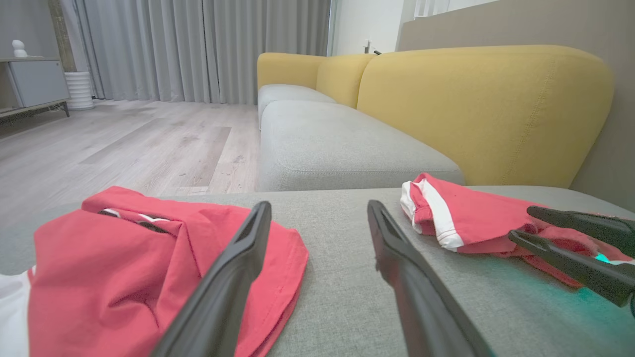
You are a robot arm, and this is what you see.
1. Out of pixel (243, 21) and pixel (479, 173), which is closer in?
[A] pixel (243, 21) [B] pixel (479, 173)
B
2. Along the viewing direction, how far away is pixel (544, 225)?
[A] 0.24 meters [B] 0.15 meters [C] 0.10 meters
A
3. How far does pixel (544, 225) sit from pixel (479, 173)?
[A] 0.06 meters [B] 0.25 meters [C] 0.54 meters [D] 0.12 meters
C
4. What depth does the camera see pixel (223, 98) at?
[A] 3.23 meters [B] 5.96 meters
A
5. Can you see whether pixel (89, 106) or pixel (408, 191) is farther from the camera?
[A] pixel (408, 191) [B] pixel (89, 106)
B
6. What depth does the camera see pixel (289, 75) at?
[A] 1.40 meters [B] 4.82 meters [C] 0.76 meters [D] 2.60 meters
D
